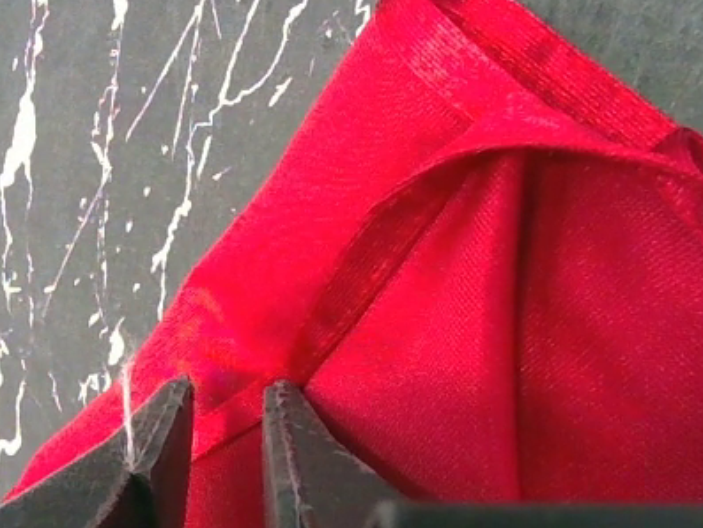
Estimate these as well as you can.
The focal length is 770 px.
For this image, is the camera closer to the surface at x=142, y=505 or not, when compared with the surface at x=455, y=429? (yes/no)
yes
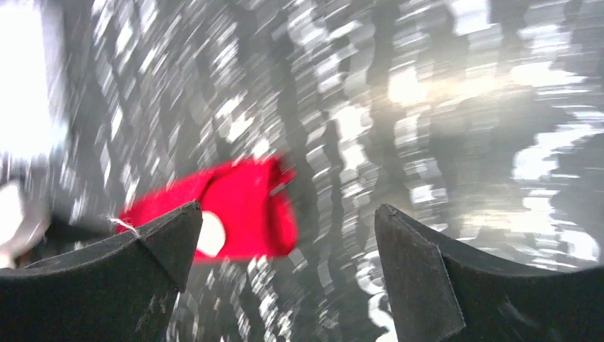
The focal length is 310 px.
For this image, is the camera closer to the surface at x=104, y=112 or not, when compared with the surface at x=547, y=18? (yes/no)
no
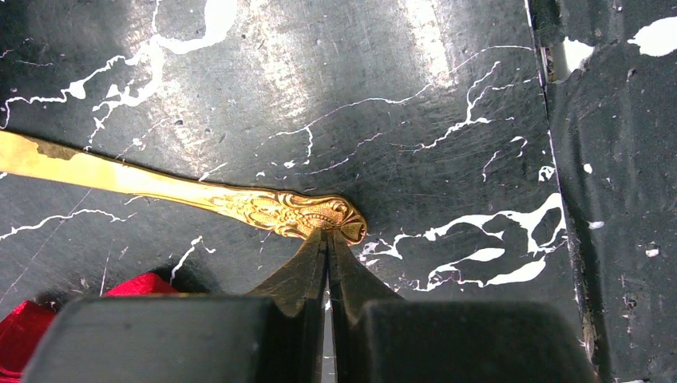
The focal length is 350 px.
For this image, is the camera closer to the surface at x=467, y=37 or not, when compared with the surface at x=473, y=262? (yes/no)
yes
